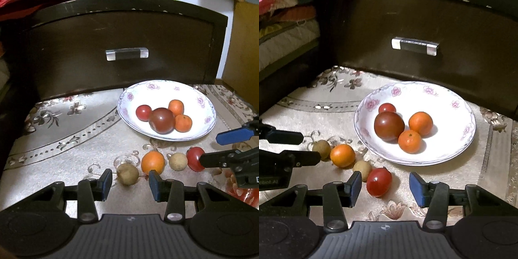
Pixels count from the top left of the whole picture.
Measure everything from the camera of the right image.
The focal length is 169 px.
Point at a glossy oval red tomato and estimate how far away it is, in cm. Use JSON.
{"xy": [378, 181], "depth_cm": 18.5}
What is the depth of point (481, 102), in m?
0.296
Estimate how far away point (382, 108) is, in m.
0.263
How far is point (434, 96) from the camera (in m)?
0.296
